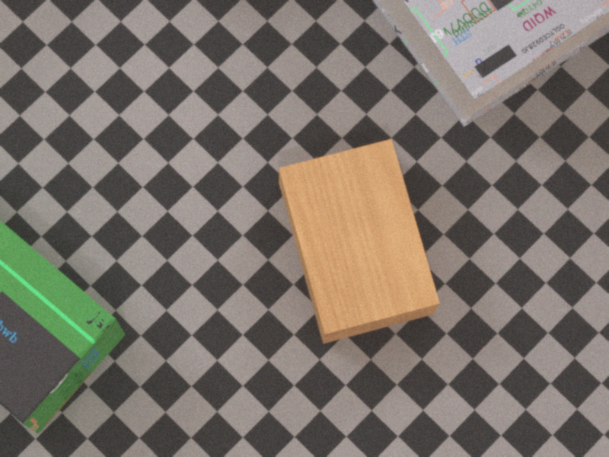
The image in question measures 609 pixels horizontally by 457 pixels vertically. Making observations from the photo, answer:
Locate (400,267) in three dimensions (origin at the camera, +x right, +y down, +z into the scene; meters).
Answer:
(0.033, 0.014, 0.557)

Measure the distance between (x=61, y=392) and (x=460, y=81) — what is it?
0.176m

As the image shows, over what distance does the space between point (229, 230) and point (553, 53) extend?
0.439 ft

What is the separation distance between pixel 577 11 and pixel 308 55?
0.329 ft

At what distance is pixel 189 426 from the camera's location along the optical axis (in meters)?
0.565

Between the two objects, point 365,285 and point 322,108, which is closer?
point 365,285

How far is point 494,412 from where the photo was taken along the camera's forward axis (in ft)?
1.862

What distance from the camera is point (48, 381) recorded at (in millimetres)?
532

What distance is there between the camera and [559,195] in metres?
0.586

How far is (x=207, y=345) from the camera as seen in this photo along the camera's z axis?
0.572 m

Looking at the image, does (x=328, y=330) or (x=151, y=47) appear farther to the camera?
(x=151, y=47)

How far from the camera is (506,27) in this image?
564 millimetres

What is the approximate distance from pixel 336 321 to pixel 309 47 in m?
0.109

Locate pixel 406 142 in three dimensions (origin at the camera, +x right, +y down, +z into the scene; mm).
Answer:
(38, -32, 589)

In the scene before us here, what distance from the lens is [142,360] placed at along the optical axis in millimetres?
570

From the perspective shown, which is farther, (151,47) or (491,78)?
(151,47)

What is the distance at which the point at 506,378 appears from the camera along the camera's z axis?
57.0 cm
